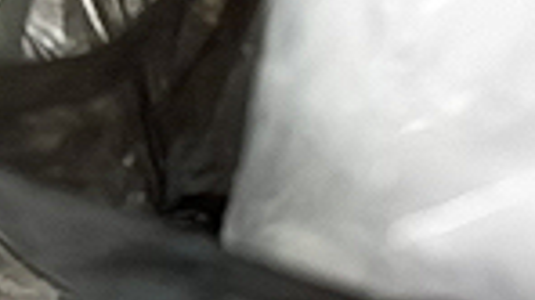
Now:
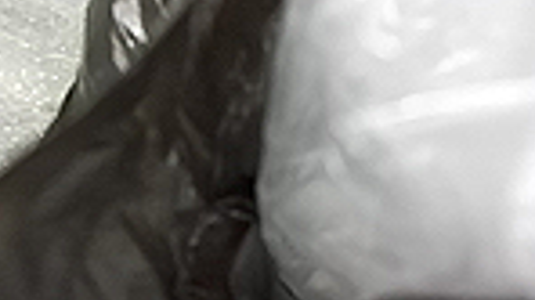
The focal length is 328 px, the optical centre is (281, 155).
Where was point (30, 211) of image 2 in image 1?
on the gripper
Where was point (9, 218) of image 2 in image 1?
on the gripper
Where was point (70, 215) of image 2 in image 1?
on the gripper
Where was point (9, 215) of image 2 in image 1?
on the gripper
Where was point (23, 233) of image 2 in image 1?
on the gripper
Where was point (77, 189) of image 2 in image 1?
on the gripper
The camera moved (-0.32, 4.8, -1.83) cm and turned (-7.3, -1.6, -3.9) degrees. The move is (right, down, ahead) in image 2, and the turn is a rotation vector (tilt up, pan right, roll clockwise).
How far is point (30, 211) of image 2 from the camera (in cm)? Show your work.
Same point in image 1: it moves with the camera, so can't triangulate
Estimated depth ≈ 7.4 cm
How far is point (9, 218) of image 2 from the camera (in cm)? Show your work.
Same point in image 1: it moves with the camera, so can't triangulate
Estimated depth ≈ 7.2 cm
